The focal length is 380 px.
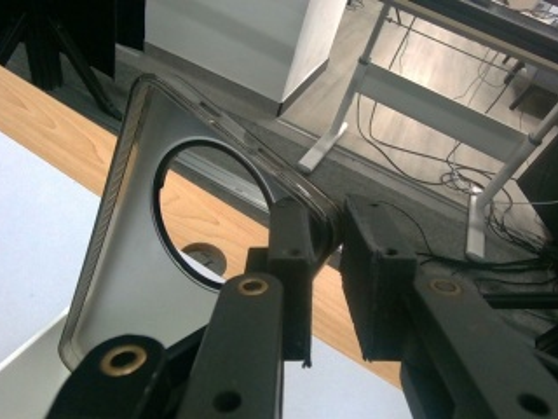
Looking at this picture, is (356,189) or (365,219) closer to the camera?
(365,219)

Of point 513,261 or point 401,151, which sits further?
point 401,151

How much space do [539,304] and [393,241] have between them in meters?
1.344

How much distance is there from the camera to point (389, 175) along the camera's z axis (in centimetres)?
172.1

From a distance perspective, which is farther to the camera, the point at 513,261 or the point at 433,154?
the point at 433,154

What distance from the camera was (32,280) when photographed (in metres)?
0.307

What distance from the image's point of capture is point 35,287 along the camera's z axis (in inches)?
11.96

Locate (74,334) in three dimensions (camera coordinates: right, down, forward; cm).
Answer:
(-9.8, 6.0, 18.2)

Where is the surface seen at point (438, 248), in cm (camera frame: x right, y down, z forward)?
(61.9, 15.2, 145.2)

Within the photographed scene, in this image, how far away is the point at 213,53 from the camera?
1770 mm

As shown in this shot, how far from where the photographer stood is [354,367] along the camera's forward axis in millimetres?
321

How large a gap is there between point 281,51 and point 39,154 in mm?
1387

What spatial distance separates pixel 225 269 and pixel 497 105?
295.8 centimetres

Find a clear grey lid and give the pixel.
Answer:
(129, 280)

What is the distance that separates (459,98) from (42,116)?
2680 millimetres

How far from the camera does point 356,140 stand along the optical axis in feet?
6.064

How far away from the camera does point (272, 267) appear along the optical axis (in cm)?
7.6

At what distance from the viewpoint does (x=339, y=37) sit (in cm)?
287.5
